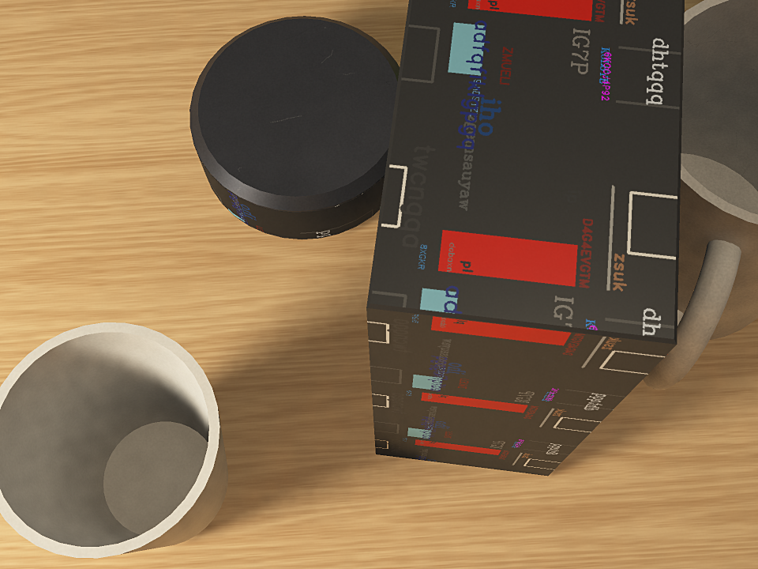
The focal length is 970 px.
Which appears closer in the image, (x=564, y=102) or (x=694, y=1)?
(x=564, y=102)

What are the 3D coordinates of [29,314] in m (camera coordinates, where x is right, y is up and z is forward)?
(-0.136, -0.012, 0.377)

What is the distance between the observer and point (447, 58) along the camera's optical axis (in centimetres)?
21.9

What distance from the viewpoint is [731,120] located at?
36.5 centimetres

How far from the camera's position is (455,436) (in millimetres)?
309

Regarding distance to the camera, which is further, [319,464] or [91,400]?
[319,464]

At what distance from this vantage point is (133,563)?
345 mm

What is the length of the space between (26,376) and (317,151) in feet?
0.440

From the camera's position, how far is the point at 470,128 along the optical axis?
213 millimetres

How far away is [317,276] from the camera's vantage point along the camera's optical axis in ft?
1.252

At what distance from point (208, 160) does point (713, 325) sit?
0.619 feet

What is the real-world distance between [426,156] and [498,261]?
2.8cm

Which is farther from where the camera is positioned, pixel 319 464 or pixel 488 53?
pixel 319 464

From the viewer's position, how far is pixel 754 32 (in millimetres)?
316

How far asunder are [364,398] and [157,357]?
9.3 cm

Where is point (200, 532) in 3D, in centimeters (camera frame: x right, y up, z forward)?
(-6.4, -8.9, 34.8)

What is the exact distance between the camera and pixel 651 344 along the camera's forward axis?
0.199m
